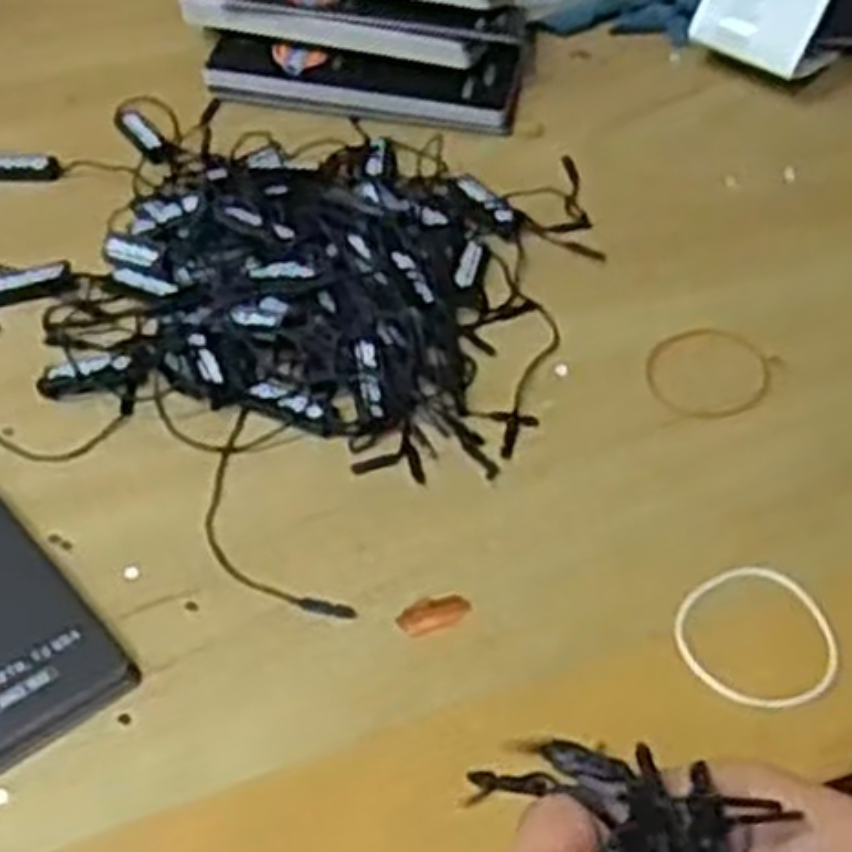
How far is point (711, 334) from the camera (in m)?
0.410
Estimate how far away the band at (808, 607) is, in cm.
34.7
